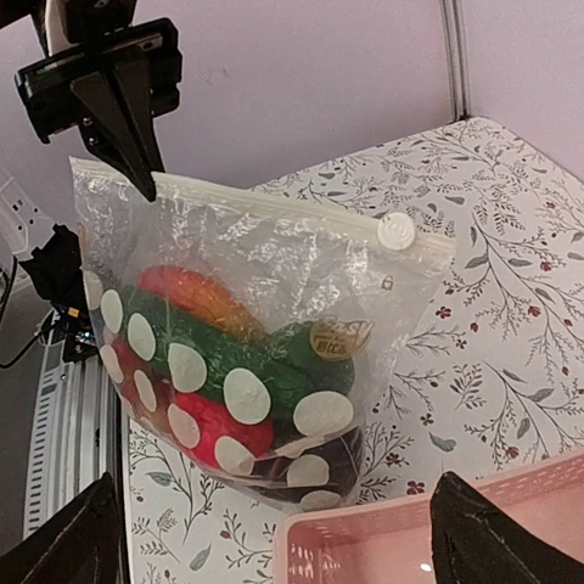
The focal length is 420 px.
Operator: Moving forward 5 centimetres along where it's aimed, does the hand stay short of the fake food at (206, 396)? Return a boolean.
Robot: True
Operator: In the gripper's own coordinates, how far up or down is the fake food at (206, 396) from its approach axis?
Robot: 5.9 centimetres down.
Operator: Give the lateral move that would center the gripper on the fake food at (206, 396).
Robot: 3.5 centimetres to the left.
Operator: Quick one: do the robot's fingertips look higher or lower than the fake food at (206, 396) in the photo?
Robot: Lower.
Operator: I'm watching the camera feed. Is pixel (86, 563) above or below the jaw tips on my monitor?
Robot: Below.
